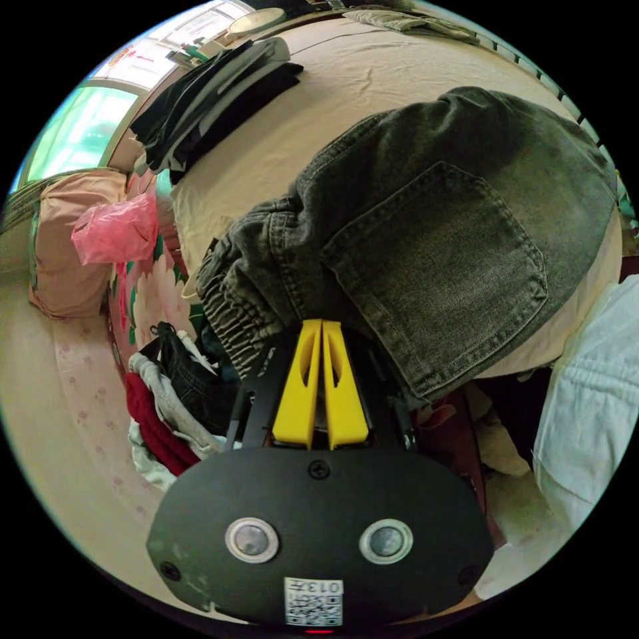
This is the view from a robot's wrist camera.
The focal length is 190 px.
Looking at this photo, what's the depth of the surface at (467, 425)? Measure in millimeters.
272mm
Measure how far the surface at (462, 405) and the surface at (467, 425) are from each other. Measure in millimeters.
49mm
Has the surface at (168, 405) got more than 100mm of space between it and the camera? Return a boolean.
True
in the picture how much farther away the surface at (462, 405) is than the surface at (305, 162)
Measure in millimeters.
74mm
